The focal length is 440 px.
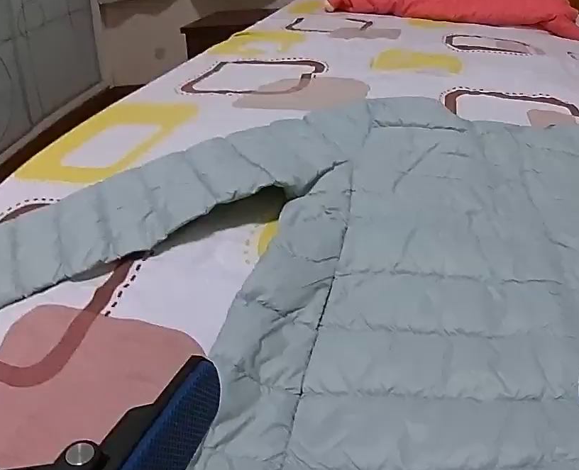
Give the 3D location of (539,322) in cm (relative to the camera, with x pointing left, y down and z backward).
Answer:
(-16.0, 5.8, -24.9)

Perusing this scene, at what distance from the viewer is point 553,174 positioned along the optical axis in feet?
1.337

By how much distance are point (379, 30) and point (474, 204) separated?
877 mm

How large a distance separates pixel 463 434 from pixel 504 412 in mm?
28

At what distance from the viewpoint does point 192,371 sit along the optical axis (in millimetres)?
104

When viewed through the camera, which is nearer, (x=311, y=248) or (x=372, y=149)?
(x=311, y=248)

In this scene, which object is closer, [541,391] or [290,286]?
[541,391]

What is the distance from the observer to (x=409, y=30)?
1.057 metres

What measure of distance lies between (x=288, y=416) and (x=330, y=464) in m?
0.037

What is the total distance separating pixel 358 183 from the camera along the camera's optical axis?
1.289 ft

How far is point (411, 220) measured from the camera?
34.6cm

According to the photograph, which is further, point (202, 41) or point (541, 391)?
point (202, 41)

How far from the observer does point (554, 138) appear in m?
0.465

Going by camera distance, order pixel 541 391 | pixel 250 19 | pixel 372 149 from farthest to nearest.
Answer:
pixel 250 19
pixel 372 149
pixel 541 391

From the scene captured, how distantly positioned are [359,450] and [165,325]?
168 mm

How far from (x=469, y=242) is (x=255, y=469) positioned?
227mm

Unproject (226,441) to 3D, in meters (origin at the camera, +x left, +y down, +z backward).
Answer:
(0.039, 0.109, -0.218)

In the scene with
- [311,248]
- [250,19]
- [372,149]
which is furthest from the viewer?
[250,19]

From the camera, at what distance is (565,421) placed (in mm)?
194

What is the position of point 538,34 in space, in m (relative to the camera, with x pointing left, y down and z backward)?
(-0.730, -0.634, -1.097)

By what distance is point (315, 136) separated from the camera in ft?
1.549

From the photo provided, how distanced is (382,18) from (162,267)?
3.824ft

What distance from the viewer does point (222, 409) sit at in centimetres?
22.7
